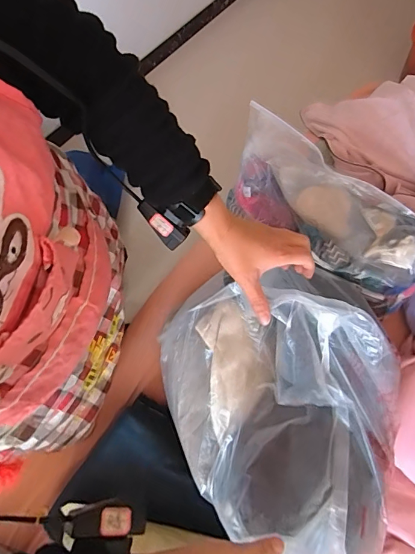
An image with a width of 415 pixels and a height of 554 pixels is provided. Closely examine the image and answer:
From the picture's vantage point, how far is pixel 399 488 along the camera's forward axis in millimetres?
700

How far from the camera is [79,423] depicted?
28.73 inches

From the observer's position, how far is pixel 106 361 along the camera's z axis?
28.65 inches

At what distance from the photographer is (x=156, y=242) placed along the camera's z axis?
1672 mm

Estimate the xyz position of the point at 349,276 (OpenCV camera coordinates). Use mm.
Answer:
(251, -18, 710)

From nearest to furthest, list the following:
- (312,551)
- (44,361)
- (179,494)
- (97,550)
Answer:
(97,550) < (44,361) < (312,551) < (179,494)

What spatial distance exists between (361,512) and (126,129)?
53.0 cm

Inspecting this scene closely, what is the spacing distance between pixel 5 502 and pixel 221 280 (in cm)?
46.4

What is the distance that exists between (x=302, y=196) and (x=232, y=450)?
42.1 centimetres

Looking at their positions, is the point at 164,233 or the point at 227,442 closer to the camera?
the point at 164,233

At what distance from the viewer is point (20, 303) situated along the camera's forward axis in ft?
1.133

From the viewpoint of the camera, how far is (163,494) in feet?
2.339

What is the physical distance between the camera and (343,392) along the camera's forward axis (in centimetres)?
58.2

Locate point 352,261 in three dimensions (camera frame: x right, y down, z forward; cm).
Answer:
(25.6, -4.5, 70.6)

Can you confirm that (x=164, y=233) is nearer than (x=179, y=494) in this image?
Yes

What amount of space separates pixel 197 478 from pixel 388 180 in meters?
0.635

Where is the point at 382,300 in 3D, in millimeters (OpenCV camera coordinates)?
(316, 23, 735)

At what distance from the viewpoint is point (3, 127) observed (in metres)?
0.248

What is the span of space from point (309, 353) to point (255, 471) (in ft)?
0.575

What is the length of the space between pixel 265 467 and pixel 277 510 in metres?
0.045

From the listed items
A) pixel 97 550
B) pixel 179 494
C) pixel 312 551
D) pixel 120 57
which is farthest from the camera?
pixel 179 494

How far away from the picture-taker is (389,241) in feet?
2.234

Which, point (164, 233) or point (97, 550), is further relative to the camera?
point (164, 233)
